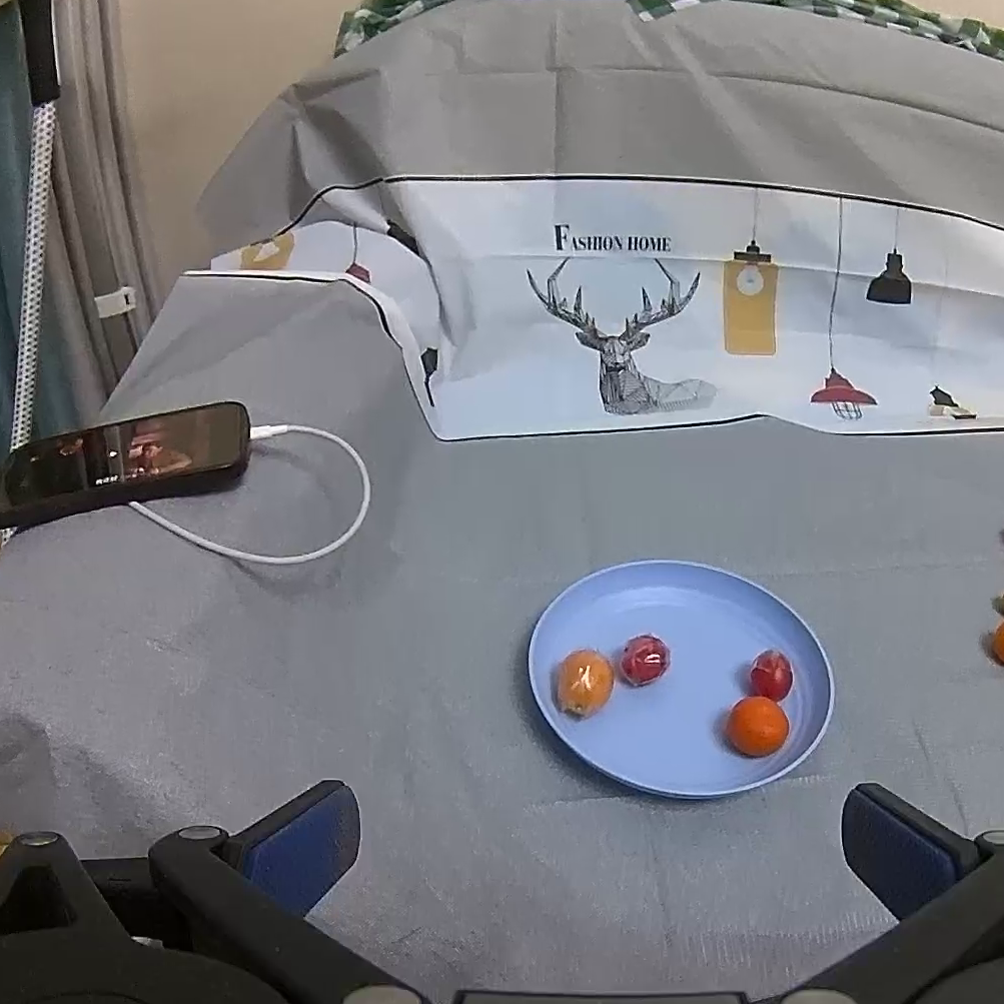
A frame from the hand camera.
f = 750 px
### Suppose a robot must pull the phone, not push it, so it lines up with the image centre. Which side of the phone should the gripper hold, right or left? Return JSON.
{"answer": "right"}

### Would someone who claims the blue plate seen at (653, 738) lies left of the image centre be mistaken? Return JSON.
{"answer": "yes"}

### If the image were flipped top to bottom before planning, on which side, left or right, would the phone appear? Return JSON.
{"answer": "left"}

